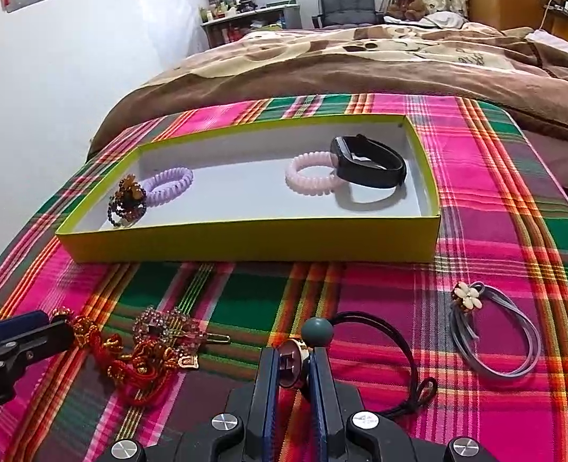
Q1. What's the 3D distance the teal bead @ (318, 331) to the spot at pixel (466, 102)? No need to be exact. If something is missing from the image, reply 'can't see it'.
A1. 389mm

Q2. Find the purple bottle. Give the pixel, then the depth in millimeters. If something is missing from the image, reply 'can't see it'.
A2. can't see it

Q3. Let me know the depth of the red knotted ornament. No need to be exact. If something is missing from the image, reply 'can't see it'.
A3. 148mm

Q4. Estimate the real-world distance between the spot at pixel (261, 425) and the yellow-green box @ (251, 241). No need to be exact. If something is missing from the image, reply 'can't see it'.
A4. 121mm

